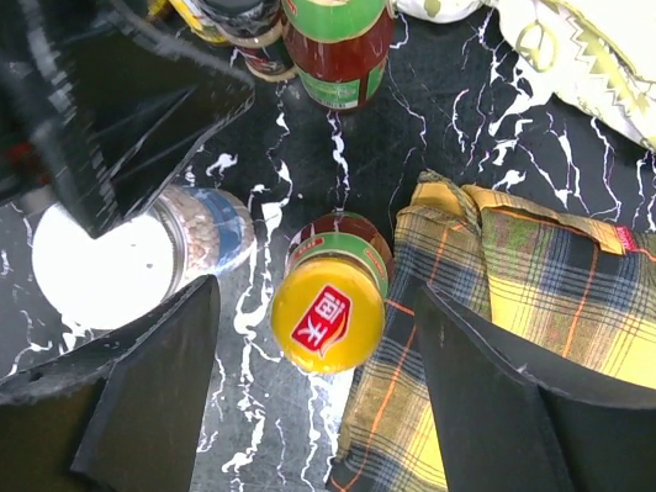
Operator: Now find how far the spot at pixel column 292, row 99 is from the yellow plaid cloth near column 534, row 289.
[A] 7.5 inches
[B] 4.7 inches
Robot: A
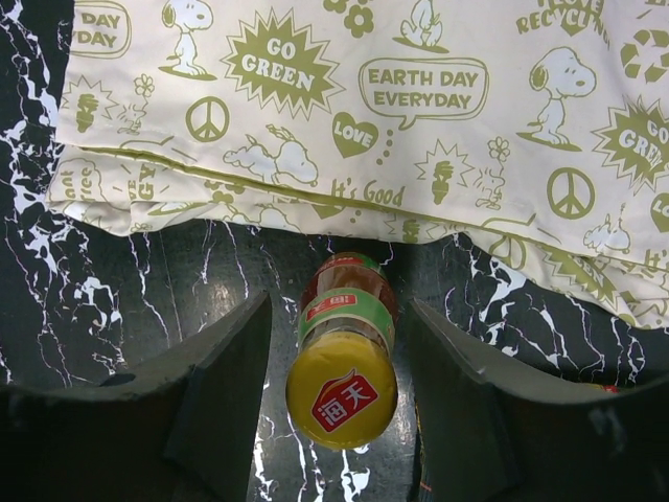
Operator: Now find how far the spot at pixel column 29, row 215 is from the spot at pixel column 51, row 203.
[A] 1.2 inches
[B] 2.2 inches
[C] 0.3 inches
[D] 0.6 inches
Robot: B
